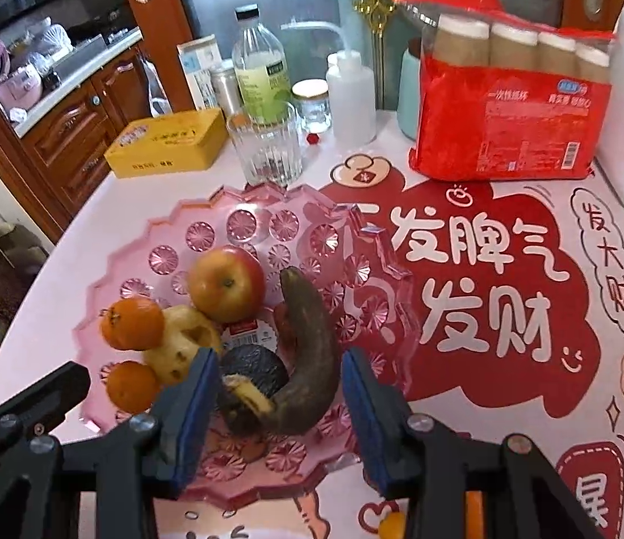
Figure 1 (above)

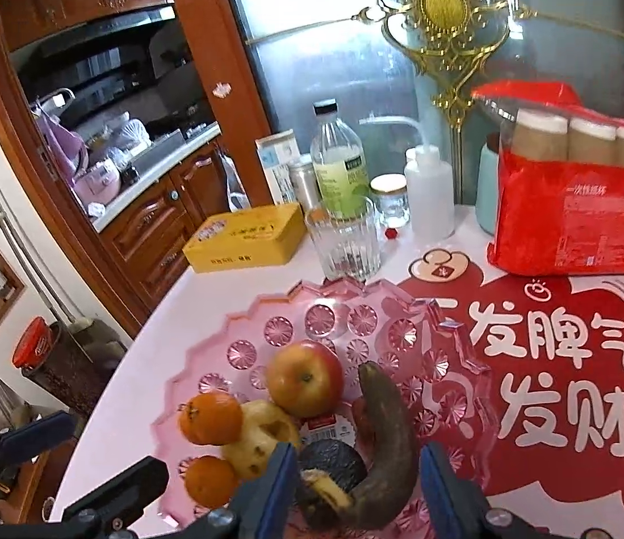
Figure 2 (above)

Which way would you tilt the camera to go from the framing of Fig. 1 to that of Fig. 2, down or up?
Up.
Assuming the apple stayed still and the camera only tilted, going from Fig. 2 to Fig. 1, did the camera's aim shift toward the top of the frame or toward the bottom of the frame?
Toward the bottom of the frame.
